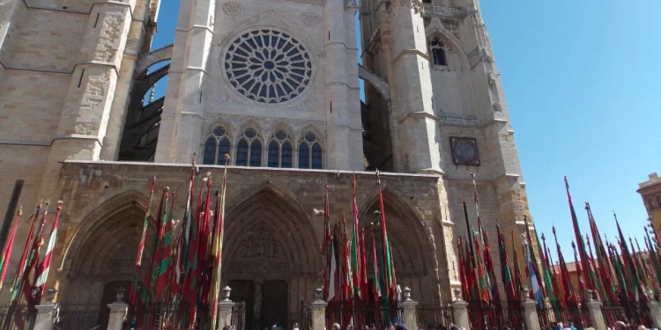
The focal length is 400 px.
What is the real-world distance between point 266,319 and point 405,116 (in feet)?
28.0

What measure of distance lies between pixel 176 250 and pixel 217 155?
5057 millimetres

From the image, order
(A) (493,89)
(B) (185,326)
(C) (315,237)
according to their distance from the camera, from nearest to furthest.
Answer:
(B) (185,326) < (C) (315,237) < (A) (493,89)

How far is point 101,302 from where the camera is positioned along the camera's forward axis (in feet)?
36.3

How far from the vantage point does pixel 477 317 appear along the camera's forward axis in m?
9.99

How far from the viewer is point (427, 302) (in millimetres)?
11930

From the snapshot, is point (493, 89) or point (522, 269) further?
point (493, 89)

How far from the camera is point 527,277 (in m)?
12.8

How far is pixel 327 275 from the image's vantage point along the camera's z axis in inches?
386

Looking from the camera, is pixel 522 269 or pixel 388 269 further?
pixel 522 269

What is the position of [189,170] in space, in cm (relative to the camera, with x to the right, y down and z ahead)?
(-406, 15, 1148)

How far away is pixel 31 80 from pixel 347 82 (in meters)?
10.6

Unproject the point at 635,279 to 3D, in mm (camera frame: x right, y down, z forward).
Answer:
(9740, 3665, 12812)

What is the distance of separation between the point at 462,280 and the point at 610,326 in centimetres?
401

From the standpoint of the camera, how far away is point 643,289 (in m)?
14.2

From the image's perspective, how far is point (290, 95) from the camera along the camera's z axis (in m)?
15.1

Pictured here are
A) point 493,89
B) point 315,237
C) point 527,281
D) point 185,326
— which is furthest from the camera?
point 493,89

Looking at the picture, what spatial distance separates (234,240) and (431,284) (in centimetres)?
596

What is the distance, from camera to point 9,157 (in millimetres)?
11633

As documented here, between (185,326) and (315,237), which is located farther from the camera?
(315,237)

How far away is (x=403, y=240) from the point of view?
12.9 metres

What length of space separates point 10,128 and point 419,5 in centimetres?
1568

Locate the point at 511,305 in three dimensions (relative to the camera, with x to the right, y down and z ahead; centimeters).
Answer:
(457, 356, 1011)
